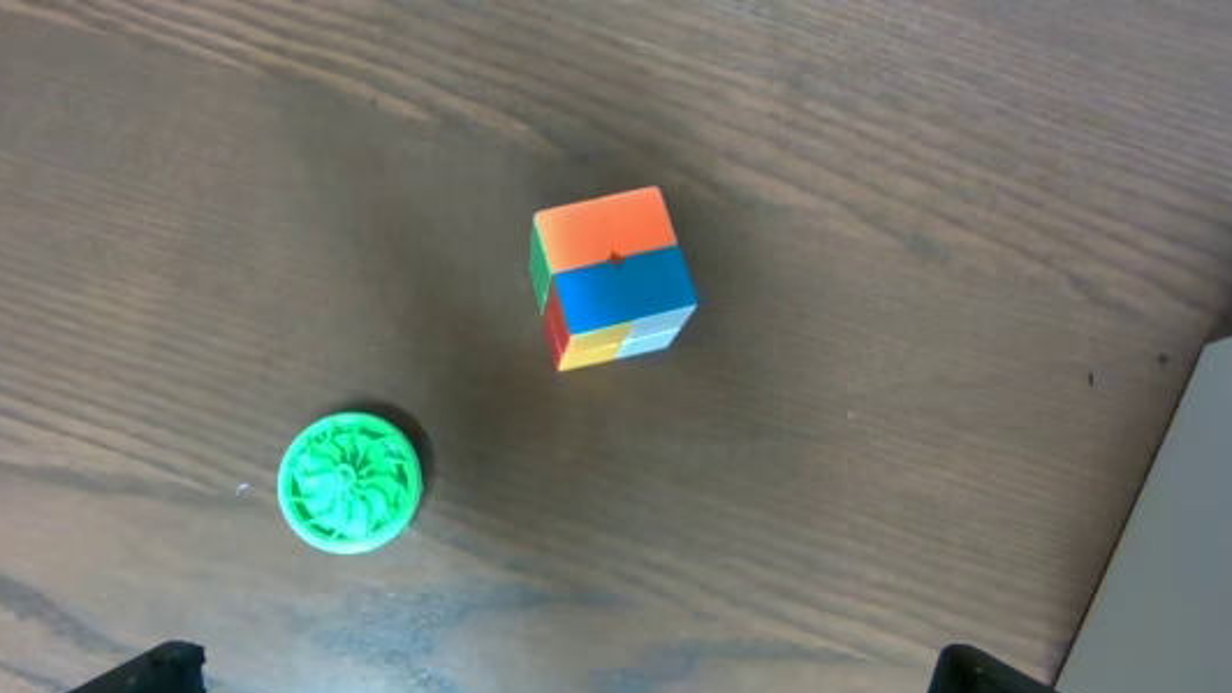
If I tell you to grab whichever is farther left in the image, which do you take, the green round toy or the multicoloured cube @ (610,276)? the green round toy
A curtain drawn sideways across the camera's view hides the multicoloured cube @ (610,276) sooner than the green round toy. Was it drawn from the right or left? right
